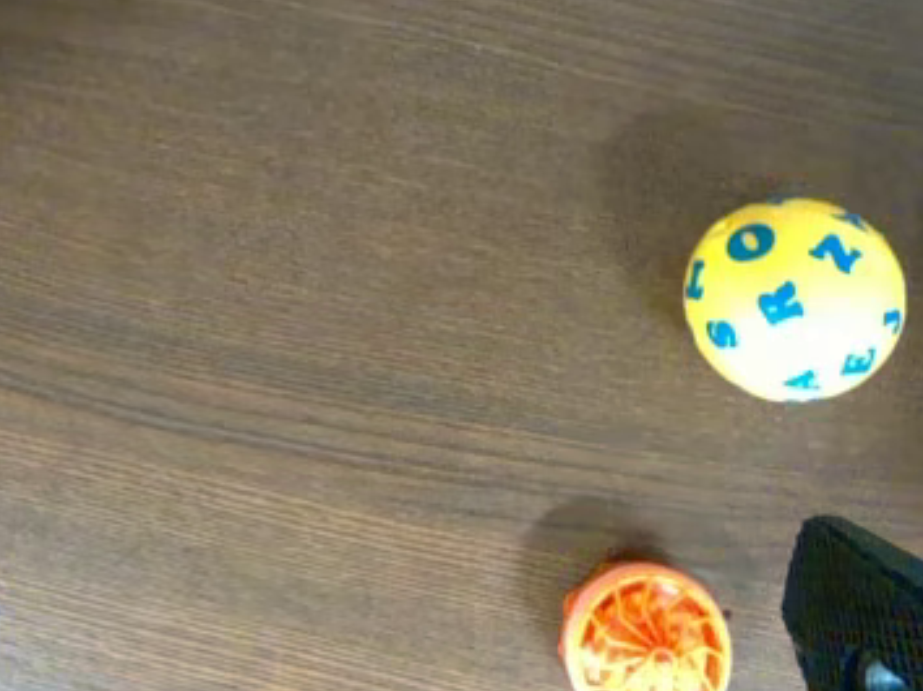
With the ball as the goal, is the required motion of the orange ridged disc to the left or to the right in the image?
right
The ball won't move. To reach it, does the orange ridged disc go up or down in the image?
up
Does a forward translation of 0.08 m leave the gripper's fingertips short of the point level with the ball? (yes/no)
yes
